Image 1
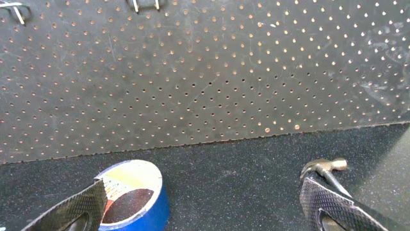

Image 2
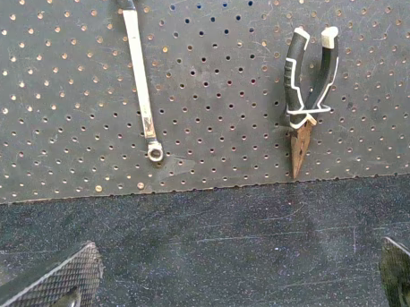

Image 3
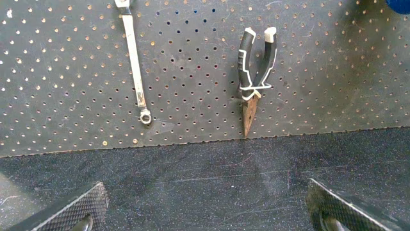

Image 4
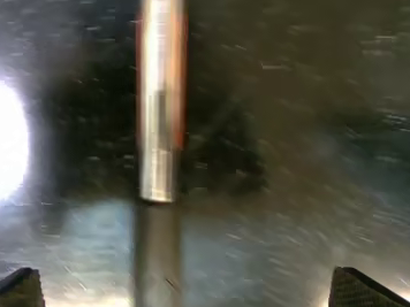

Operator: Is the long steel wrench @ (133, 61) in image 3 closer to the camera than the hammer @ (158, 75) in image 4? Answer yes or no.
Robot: no
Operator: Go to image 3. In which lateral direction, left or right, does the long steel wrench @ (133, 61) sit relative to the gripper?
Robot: left
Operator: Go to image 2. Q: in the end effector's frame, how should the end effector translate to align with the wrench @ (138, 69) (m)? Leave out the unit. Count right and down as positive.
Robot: (-0.114, -0.014)
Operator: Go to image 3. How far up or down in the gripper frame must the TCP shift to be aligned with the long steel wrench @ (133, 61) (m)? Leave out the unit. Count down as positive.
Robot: -0.009
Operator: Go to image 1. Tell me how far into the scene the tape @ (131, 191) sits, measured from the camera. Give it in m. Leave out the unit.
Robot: 0.278
